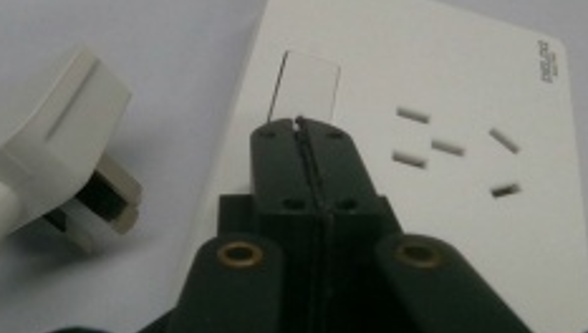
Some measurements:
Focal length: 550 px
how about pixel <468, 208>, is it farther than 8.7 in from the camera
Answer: no
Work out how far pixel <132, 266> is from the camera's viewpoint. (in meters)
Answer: 0.124 m
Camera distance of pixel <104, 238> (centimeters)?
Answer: 12.5 cm
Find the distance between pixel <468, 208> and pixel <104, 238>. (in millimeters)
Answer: 82 mm
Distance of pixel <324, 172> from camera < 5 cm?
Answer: no
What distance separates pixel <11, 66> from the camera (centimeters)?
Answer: 13.8 cm
